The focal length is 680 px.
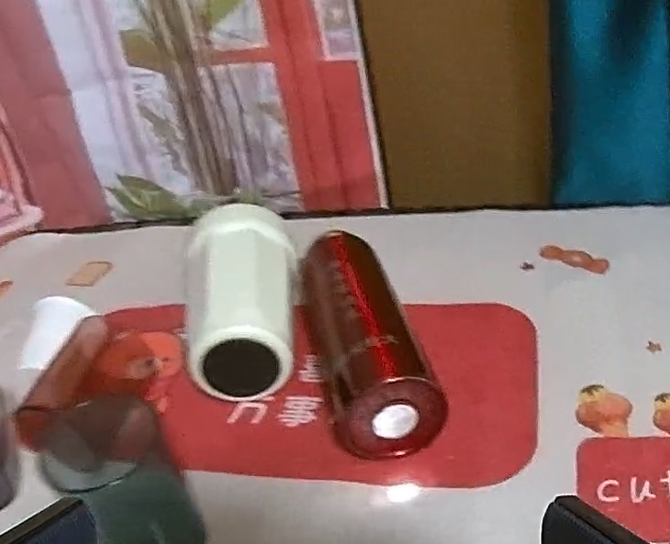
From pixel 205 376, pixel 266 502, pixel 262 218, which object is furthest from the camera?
pixel 262 218

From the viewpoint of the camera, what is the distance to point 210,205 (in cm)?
90.1

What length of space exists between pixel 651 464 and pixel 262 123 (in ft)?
2.06

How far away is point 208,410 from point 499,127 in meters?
0.40

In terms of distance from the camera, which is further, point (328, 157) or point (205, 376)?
point (328, 157)

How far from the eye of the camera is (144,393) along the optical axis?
1.551 ft

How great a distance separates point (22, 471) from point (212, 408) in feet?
0.46

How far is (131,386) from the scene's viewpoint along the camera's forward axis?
1.567ft

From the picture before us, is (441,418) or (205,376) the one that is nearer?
(441,418)

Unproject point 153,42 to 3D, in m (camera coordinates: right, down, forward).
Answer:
(-0.219, -0.283, 0.781)

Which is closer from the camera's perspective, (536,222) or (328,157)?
(536,222)

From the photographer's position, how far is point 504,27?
58.8 centimetres

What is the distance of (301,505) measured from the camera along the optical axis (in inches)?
14.42

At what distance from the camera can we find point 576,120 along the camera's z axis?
552 millimetres

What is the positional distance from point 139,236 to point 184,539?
1.389 feet

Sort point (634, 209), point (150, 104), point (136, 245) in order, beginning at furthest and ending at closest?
point (150, 104) → point (136, 245) → point (634, 209)

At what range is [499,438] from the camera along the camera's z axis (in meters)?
0.38

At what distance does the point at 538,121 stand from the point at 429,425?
354mm

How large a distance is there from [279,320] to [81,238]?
0.39m

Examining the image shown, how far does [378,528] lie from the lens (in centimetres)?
34.4

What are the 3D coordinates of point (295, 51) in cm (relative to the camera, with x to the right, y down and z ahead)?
(-4.7, -26.3, 78.4)

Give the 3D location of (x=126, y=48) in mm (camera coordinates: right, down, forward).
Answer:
(-255, -280, 784)

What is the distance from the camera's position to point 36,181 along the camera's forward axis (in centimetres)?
89.5
